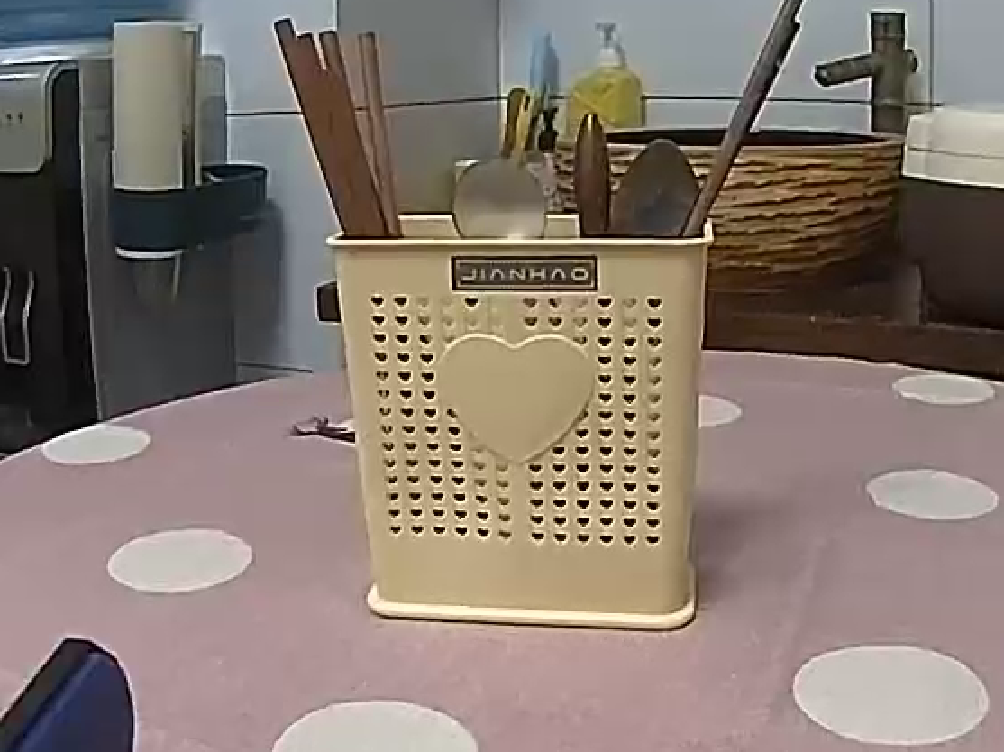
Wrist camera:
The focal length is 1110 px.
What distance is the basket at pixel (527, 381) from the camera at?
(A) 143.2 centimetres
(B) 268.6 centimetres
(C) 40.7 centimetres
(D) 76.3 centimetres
(C)
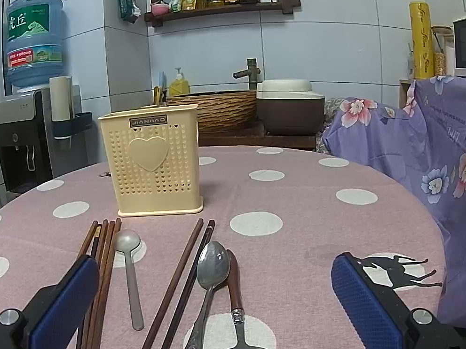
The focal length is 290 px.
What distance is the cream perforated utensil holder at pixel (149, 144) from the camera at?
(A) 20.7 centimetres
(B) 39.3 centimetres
(B)
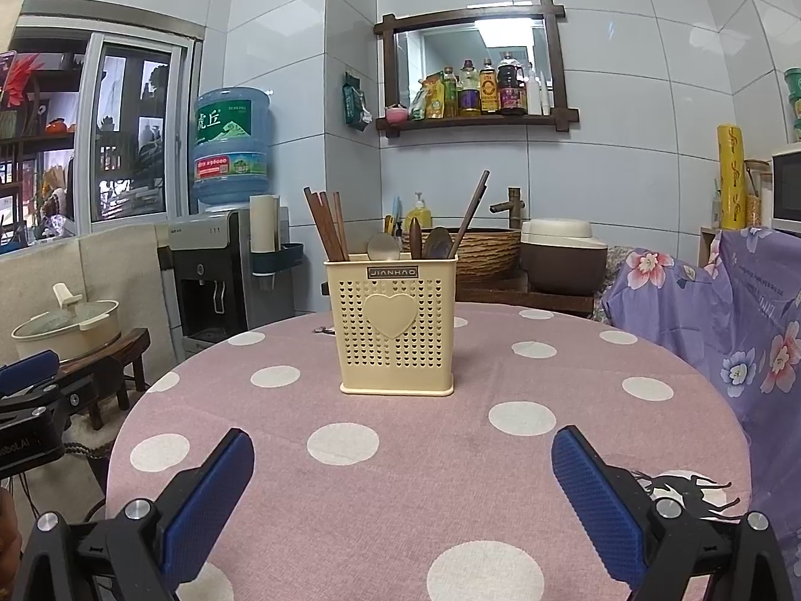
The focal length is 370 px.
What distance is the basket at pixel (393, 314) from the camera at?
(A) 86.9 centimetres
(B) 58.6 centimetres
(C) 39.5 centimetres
(C)
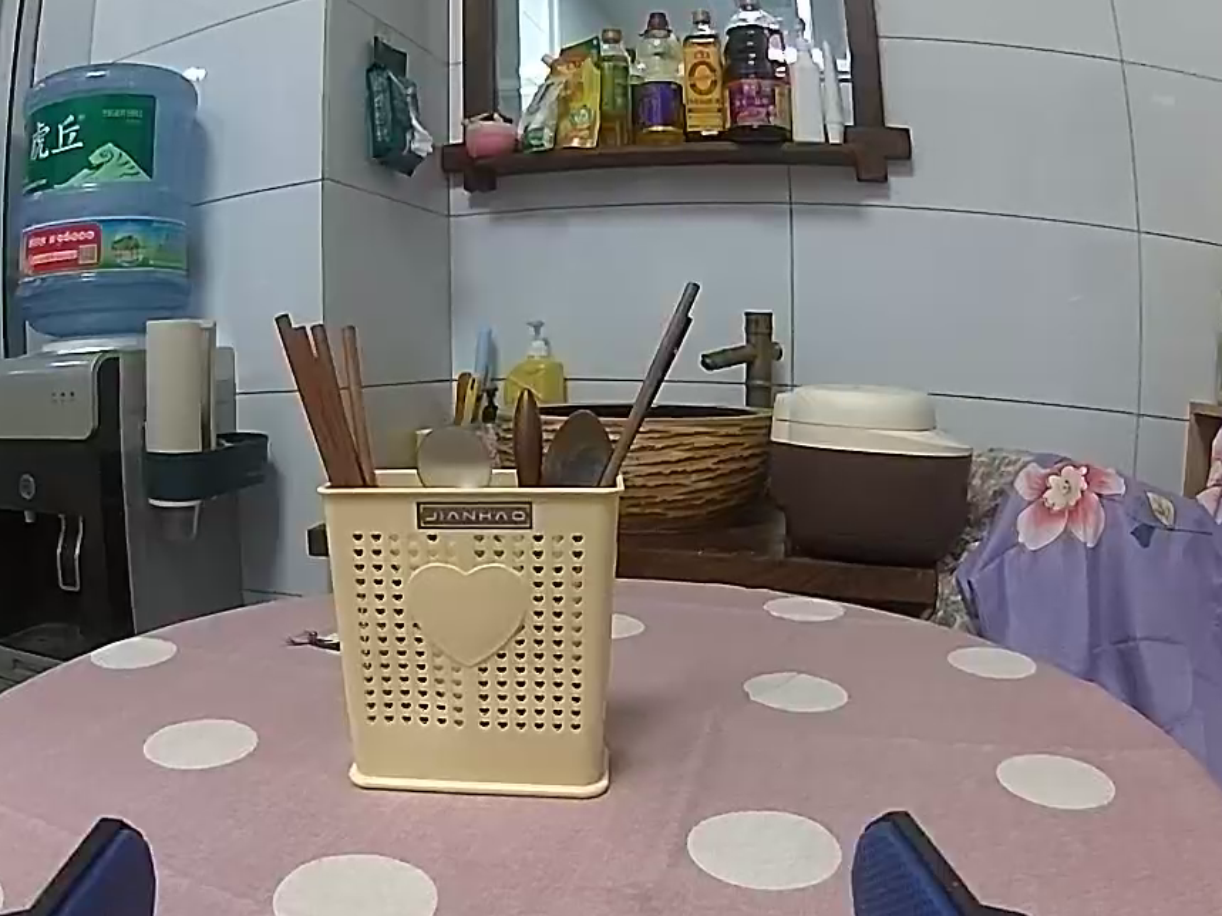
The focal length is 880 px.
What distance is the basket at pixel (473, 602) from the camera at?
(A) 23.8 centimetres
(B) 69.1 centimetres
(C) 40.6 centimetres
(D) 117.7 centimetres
(C)
